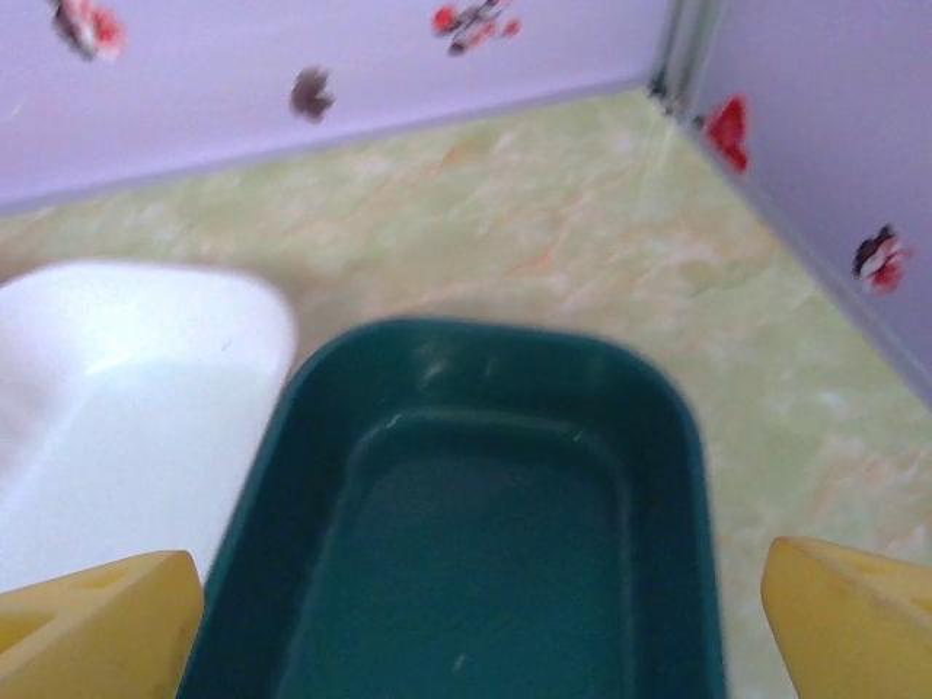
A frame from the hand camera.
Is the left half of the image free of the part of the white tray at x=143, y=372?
No.
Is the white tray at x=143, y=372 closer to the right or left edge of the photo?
Left.
